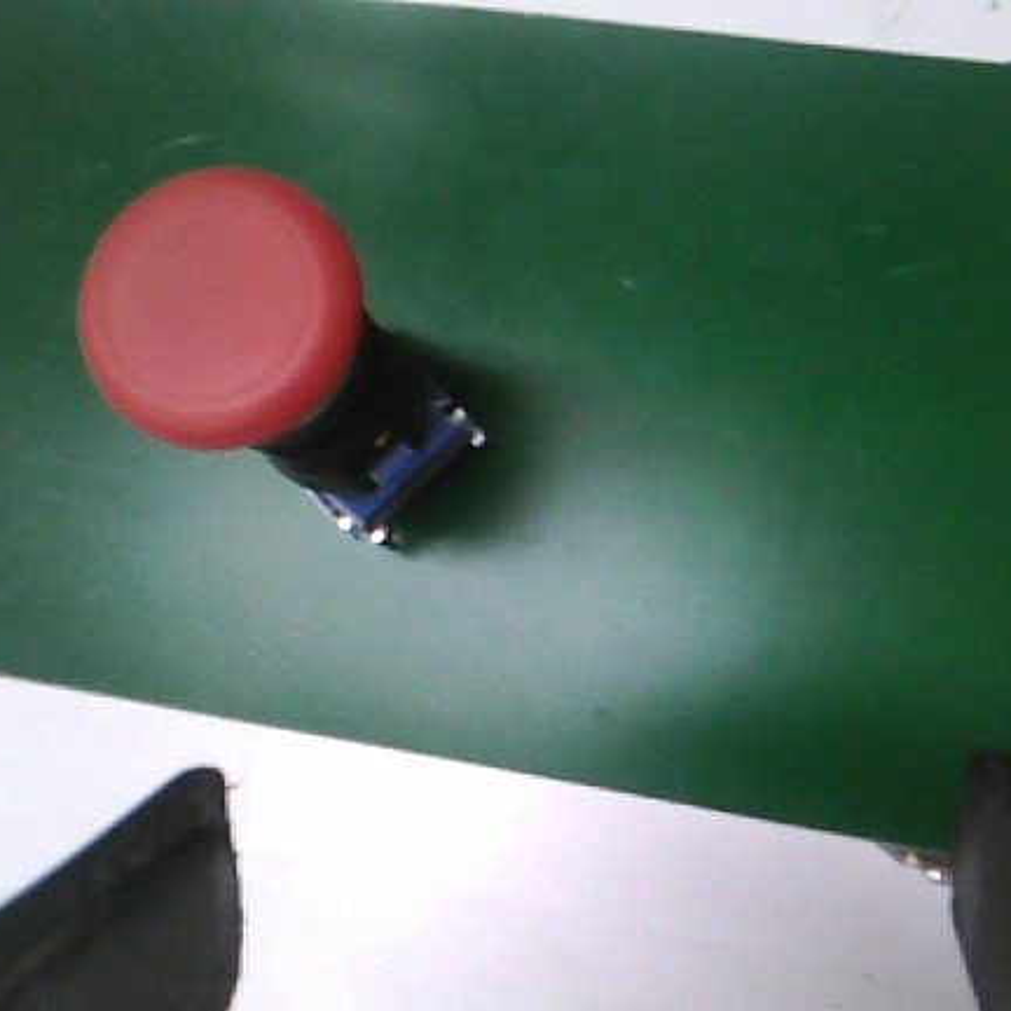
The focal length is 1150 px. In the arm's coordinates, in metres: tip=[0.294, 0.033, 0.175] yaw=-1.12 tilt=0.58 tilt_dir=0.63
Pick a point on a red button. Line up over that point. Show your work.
Red button: at (221, 298)
Going straight down, the gripper lands at: (678, 822)
Offset right in the image ~ -0.046 m
Offset up in the image ~ 0.063 m
Image right, in the arm's axes = (cos(yaw), sin(yaw)) = (cos(-1.12), sin(-1.12)) = (0.436, -0.900)
Image up, in the arm's axes = (-sin(yaw), cos(yaw)) = (0.900, 0.436)
Move = offset right * image right + offset up * image up = -0.046 * (0.436, -0.900) + 0.063 * (0.900, 0.436) = (0.037, 0.069) m
Target = tip + move = (0.294, 0.033) + (0.037, 0.069) = (0.331, 0.102) m
Distance to move = sqrt(0.037**2 + 0.069**2) = 0.078 m
Already lined up (within 0.02 m)? 0.078 >= 0.02, so no
